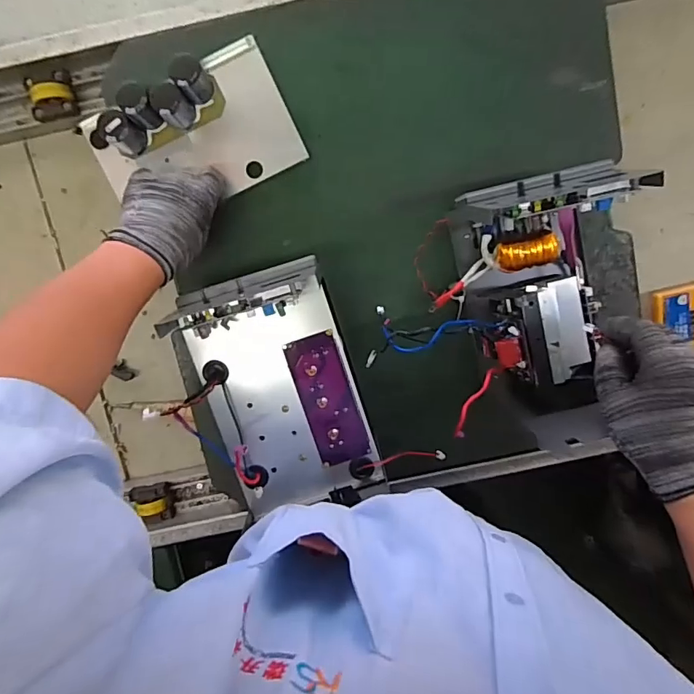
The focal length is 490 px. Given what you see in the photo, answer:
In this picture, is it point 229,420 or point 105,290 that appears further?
point 229,420

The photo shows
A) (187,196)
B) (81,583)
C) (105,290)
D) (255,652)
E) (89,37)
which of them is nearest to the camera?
(81,583)

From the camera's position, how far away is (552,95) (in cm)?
57.8

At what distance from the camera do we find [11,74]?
1.970 ft

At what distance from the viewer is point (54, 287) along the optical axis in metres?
0.377

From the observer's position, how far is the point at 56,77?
0.607 m

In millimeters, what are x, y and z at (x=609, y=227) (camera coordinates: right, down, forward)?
(324, -148, 602)

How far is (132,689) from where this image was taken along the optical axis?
0.651 ft

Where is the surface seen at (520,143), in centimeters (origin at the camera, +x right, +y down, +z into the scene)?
(21.3, -25.0, 59.8)

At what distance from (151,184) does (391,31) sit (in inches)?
13.65

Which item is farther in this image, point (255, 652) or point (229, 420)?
point (229, 420)

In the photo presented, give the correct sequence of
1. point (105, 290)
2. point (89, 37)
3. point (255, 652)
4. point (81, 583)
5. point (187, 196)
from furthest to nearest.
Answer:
point (89, 37), point (187, 196), point (105, 290), point (255, 652), point (81, 583)

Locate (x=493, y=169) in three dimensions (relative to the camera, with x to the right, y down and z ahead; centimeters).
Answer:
(18.5, -22.3, 61.4)

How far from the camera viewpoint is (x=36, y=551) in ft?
0.735

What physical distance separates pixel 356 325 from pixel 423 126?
26.8 cm

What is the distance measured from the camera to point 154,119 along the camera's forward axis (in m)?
0.543

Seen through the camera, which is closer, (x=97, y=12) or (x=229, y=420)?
(x=229, y=420)

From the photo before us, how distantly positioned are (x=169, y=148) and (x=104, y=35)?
146mm

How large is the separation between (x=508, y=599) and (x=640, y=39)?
2.354 ft

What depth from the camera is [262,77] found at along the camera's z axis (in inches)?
22.02

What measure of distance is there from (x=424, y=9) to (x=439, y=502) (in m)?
0.560

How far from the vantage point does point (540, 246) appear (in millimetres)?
521

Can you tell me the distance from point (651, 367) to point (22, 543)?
44.0 cm
